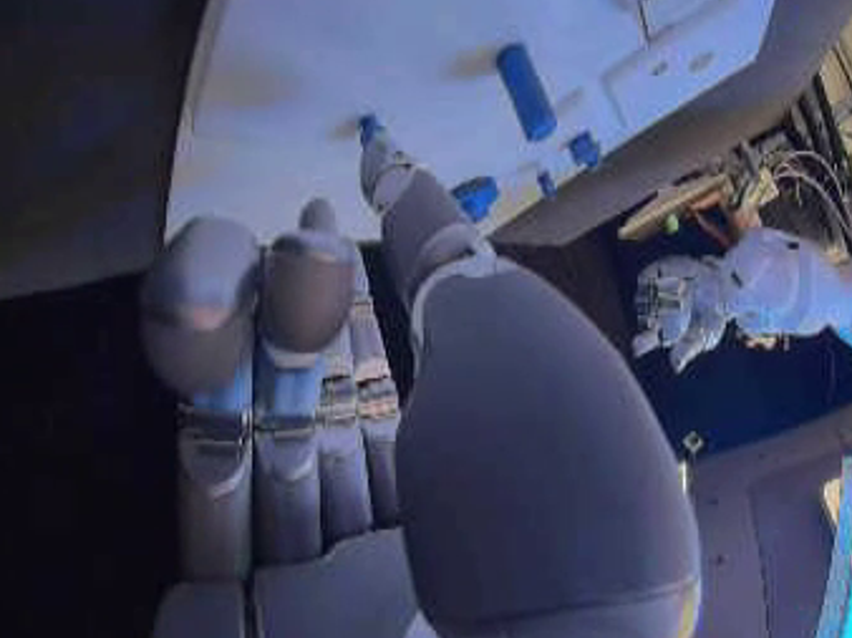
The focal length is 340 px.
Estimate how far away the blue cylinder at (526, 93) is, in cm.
14.1
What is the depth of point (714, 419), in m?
2.224
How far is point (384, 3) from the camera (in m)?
0.101
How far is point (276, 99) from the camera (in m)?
0.119
